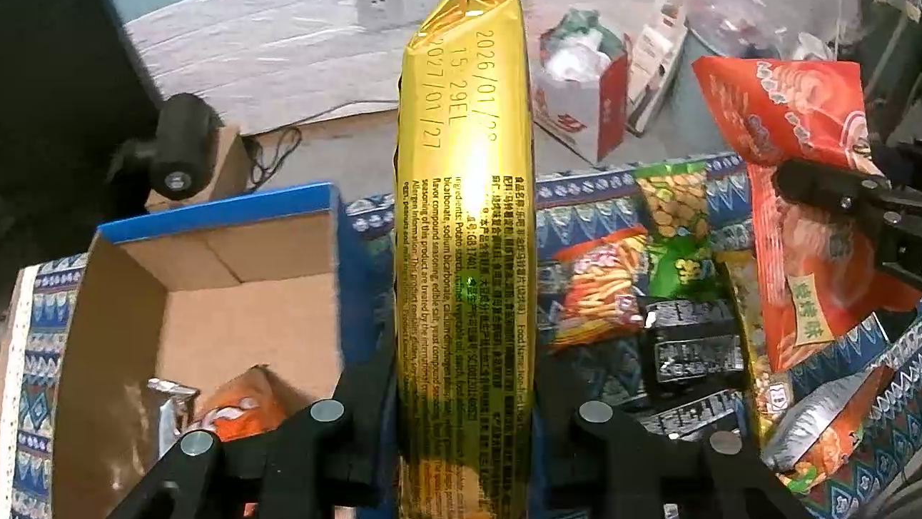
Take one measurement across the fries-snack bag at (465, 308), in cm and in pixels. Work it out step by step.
Physical span ≈ 3.0 cm
Edge pixels: (395, 310), (535, 308)
Span in the image = √((535 − 395)² + (310 − 308)²) = 140 px
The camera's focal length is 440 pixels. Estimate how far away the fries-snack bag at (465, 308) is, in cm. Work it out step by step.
Depth = focal length × physical span ÷ span in the image = 440 × 3.0 ÷ 140 = 9.4 cm
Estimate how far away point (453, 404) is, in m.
0.09
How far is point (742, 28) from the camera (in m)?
0.68
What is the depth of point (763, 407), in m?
0.25
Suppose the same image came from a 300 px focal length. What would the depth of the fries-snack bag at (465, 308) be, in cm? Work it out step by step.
Depth = focal length × physical span ÷ span in the image = 300 × 3.0 ÷ 140 = 6.4 cm
